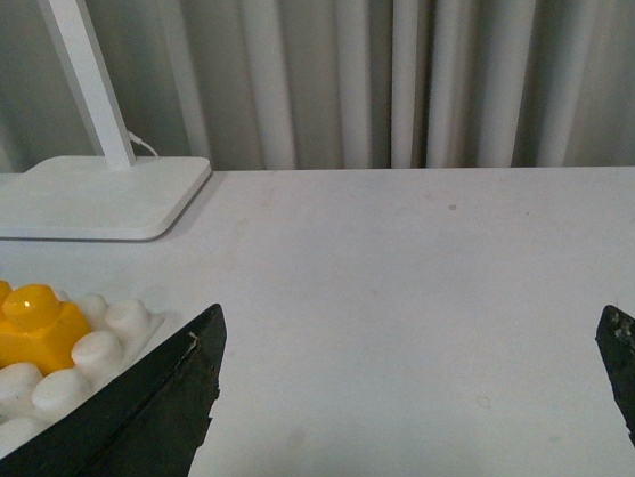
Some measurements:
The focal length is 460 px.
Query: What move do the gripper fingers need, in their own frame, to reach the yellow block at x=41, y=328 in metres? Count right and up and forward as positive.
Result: -0.208, -0.130, 0.128
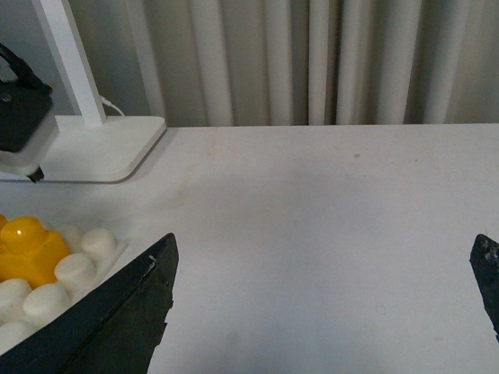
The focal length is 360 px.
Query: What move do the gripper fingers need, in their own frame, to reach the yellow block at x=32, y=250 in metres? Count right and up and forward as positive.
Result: -0.207, -0.127, 0.128
